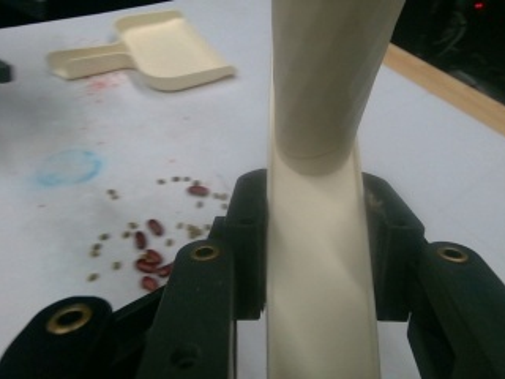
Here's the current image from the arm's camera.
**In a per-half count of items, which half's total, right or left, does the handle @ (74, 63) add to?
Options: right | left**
left

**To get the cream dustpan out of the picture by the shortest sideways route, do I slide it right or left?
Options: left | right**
left

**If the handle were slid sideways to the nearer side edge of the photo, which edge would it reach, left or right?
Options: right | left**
left

